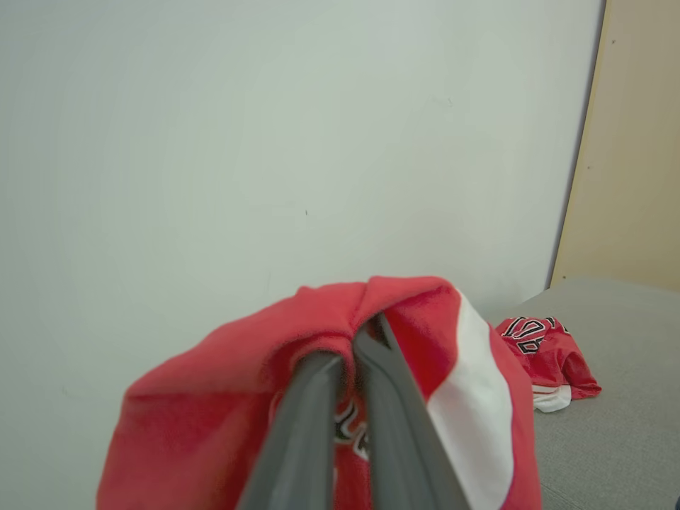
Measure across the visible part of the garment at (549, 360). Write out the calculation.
Physical size ≈ 13.5 cm
Edges: (528, 317), (570, 402)
Apparent size = √((570 − 528)² + (402 − 317)²) = 95 px
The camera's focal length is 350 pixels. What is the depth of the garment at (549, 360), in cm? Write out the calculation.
Depth = focal length × physical size ÷ apparent size = 350 × 13.5 ÷ 95 = 49.7 cm
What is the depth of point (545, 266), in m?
1.606
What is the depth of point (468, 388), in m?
0.109
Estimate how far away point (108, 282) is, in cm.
46.8
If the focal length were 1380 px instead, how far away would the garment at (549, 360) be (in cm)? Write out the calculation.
Depth = focal length × physical size ÷ apparent size = 1380 × 13.5 ÷ 95 = 196.1 cm
